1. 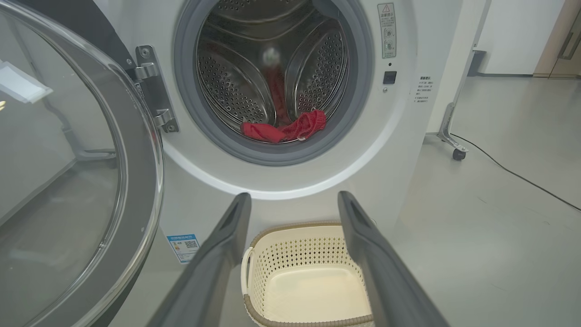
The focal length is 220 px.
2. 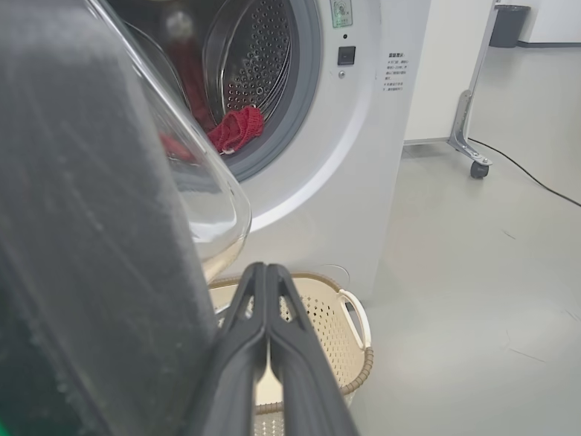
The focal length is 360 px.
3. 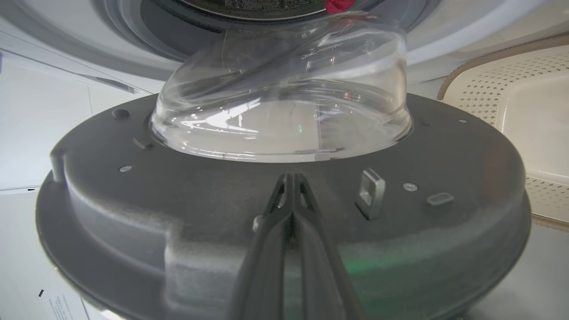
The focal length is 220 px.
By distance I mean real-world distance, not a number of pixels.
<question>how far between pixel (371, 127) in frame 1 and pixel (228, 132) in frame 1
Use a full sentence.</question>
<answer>The direct distance between pixel (371, 127) in frame 1 and pixel (228, 132) in frame 1 works out to 28.1 cm.</answer>
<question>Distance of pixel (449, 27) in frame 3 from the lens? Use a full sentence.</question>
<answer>Pixel (449, 27) in frame 3 is at a depth of 22.8 cm.</answer>
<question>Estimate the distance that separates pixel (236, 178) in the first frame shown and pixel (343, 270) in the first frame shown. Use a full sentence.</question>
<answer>The distance from pixel (236, 178) in the first frame shown to pixel (343, 270) in the first frame shown is 35.4 cm.</answer>
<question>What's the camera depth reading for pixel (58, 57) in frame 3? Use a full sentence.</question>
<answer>The distance between the lens and pixel (58, 57) in frame 3 is 26.9 cm.</answer>
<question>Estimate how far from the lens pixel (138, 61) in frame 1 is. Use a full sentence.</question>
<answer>Along the camera's viewing axis, pixel (138, 61) in frame 1 is 32.2 cm out.</answer>
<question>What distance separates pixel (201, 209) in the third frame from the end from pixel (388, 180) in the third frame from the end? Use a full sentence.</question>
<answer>As the crow flies, pixel (201, 209) in the third frame from the end to pixel (388, 180) in the third frame from the end is 42.8 cm.</answer>
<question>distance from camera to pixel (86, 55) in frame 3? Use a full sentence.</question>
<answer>From the look of it, pixel (86, 55) in frame 3 is 28.7 cm from the camera.</answer>
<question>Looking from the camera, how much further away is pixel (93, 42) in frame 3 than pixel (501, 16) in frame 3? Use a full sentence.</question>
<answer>Pixel (93, 42) in frame 3 sits deeper in the scene than pixel (501, 16) in frame 3, by 7.3 cm.</answer>
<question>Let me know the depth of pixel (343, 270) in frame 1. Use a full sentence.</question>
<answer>From where the picture was taken, pixel (343, 270) in frame 1 is about 55.7 cm away.</answer>
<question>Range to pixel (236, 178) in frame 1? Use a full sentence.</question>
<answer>Pixel (236, 178) in frame 1 sits 47.5 cm from the camera.</answer>
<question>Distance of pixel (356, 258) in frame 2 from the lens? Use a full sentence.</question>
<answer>The range from the camera to pixel (356, 258) in frame 2 is 65.8 cm.</answer>
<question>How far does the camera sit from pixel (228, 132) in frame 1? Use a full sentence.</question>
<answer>Seen from the camera, pixel (228, 132) in frame 1 lies at a depth of 42.8 cm.</answer>
